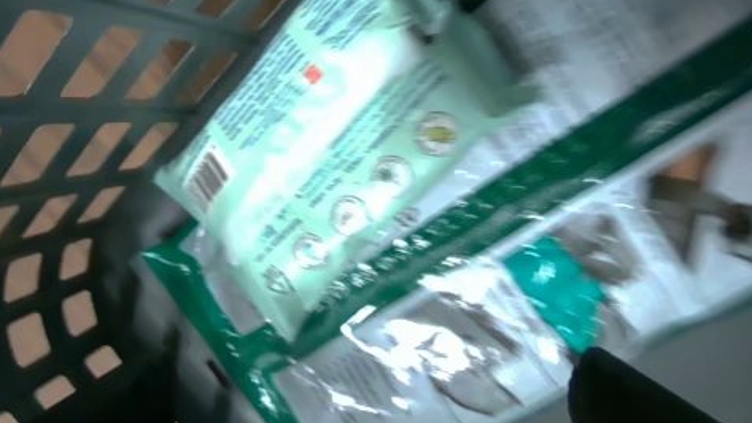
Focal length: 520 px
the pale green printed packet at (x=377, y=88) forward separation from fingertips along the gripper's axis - 3.6 inches.
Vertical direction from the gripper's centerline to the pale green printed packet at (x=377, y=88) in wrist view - Up.
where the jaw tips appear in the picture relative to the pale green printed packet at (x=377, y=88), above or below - Below.
